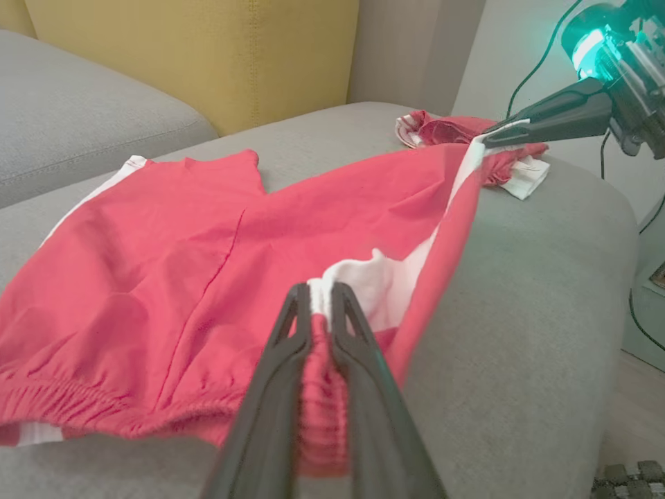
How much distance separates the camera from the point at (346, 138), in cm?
approx. 46.2 cm
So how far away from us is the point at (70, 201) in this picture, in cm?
approx. 30.2 cm
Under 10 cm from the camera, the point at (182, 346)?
no
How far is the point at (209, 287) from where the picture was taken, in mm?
approx. 196 mm
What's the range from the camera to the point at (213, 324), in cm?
approx. 18.2 cm
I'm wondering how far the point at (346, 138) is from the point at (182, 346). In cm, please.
approx. 36.9 cm
